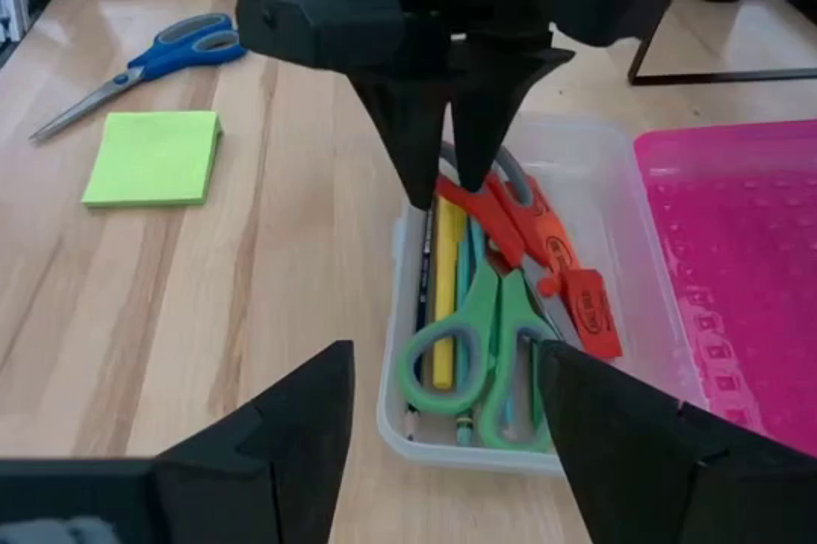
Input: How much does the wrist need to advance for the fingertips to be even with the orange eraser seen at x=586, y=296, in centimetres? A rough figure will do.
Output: 14 centimetres
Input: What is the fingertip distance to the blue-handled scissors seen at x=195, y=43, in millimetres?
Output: 412 millimetres
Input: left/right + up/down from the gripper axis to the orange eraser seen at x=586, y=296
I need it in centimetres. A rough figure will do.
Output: right 9 centimetres, down 4 centimetres
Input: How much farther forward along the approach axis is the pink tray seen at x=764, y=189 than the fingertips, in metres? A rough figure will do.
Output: 0.22 metres
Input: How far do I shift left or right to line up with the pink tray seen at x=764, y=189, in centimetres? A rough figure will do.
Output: right 23 centimetres
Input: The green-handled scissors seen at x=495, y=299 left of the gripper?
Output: no
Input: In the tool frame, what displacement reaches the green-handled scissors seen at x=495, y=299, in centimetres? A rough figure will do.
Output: right 4 centimetres, down 4 centimetres, forward 13 centimetres
